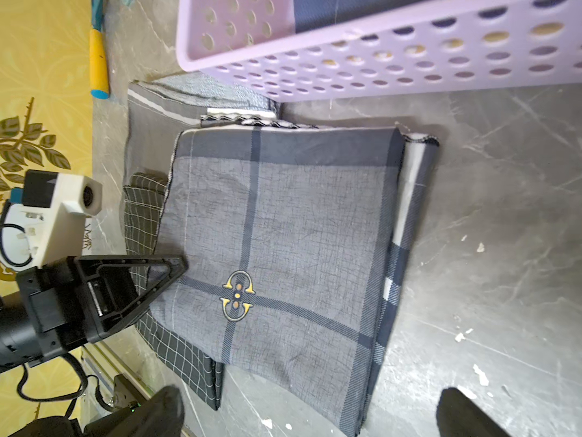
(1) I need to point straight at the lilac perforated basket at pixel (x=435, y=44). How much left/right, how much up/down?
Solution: 6cm to the right, 11cm up.
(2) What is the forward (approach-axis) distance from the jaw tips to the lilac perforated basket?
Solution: 8cm.
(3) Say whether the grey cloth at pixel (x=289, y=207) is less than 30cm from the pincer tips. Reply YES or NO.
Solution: YES.
